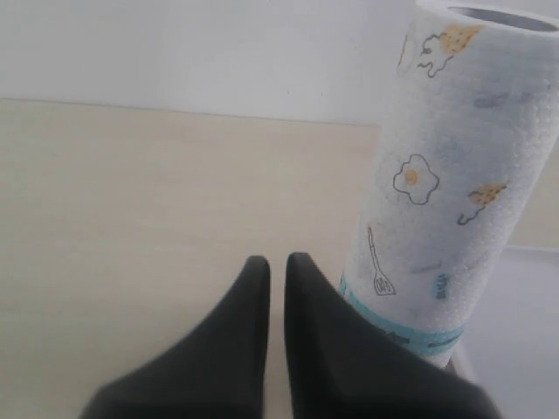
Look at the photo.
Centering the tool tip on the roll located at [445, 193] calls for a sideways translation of 77 millimeters to the right.
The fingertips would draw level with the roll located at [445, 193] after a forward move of 88 millimeters.
